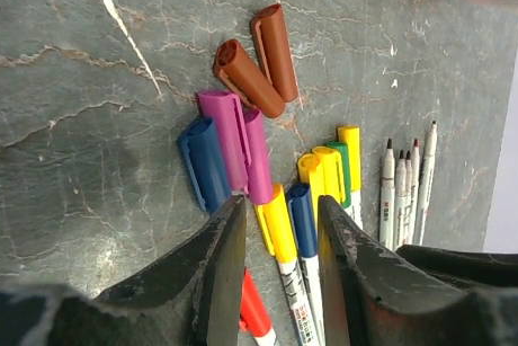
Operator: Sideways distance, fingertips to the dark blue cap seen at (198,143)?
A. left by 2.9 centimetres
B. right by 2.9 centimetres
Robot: A. left by 2.9 centimetres
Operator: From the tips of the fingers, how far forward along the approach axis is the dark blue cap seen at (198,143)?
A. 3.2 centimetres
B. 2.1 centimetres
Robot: B. 2.1 centimetres
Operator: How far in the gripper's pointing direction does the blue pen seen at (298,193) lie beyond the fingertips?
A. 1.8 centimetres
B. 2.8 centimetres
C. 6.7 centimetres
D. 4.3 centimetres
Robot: D. 4.3 centimetres
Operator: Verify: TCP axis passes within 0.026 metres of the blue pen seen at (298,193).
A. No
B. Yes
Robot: A. No
